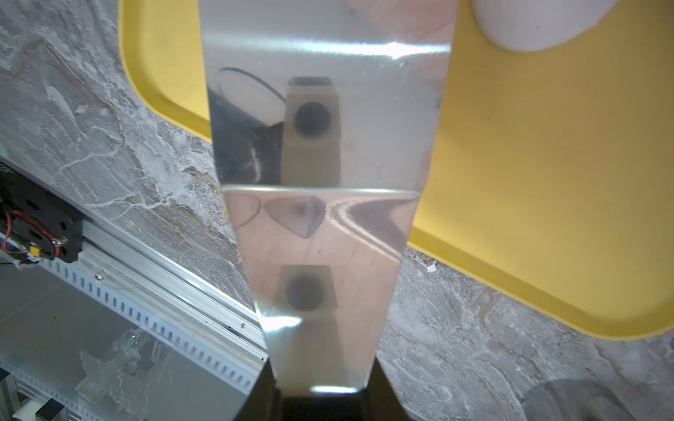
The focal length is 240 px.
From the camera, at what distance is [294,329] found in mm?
62

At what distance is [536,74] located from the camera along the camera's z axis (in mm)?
124

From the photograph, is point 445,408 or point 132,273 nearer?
point 445,408

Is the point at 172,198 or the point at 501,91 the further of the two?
the point at 172,198

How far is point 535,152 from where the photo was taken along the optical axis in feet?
0.451

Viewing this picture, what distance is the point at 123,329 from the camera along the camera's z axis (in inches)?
12.19

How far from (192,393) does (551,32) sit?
49.6 cm

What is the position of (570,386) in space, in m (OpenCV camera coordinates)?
(0.201, 0.136, 0.192)

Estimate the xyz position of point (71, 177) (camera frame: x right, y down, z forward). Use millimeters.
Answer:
(-242, -27, 226)

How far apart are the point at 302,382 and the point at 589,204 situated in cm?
18.8

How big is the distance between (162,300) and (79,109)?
7.55 inches

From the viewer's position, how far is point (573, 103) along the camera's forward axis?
0.126m

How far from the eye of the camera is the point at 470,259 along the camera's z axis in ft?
0.552

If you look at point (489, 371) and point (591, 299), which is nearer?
point (591, 299)

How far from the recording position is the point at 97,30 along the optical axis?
0.166 metres

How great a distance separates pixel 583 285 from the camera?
161 mm

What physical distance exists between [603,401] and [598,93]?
0.214m

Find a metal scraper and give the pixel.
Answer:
[321,145]
